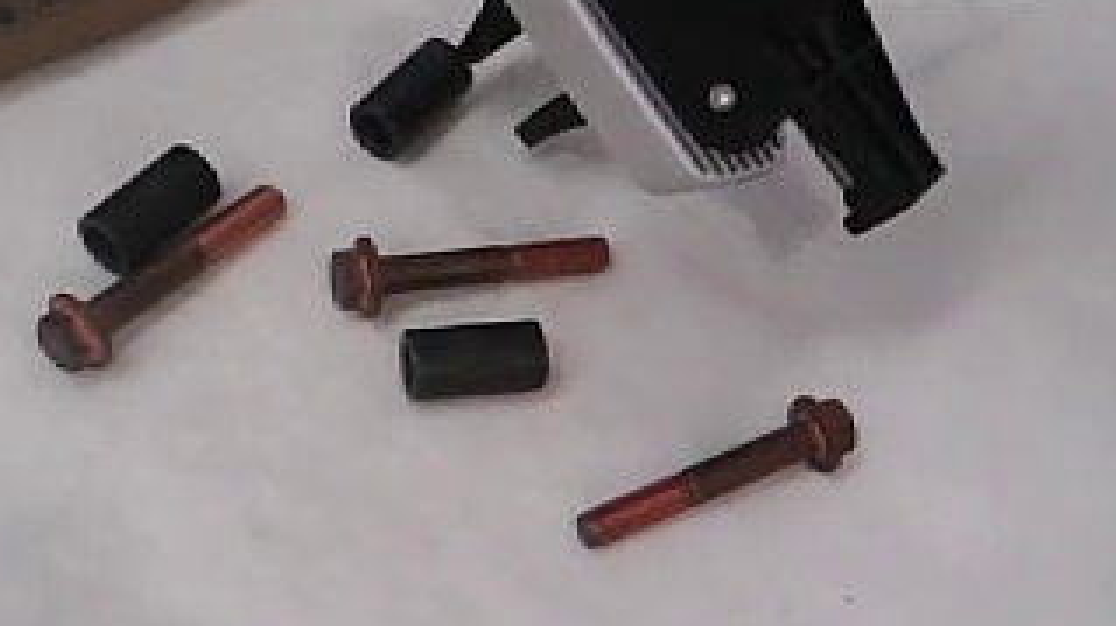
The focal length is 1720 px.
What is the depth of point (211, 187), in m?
0.435
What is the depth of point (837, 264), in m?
0.461
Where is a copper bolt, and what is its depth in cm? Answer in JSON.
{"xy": [820, 435], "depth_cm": 41.7}
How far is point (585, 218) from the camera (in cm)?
45.9
